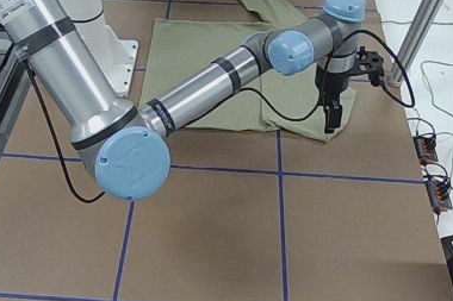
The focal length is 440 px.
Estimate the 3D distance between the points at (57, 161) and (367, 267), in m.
0.881
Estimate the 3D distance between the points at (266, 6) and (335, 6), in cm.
97.7
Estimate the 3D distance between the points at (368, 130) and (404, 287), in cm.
50.1
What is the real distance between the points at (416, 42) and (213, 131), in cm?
64.8
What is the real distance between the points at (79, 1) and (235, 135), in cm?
57.9
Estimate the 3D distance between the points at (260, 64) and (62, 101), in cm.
42.9
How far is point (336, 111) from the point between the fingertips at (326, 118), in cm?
11.6
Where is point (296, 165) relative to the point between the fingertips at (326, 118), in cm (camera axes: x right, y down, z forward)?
-2.9, 10.9, 19.4
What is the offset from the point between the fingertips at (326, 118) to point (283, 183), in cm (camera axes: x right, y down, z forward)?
-7.3, 16.0, 15.9
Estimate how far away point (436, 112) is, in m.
1.521
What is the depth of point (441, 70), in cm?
164.7
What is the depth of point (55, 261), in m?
1.086
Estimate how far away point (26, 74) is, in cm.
63.3
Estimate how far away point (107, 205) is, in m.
1.179
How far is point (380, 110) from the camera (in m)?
1.388
